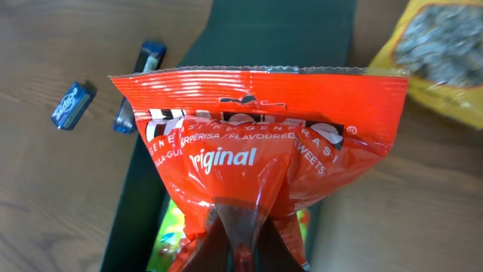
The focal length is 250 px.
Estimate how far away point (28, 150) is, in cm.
45.4
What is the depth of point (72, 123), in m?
0.415
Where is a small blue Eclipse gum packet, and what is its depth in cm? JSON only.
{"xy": [78, 98], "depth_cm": 40.2}
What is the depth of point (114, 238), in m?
0.259
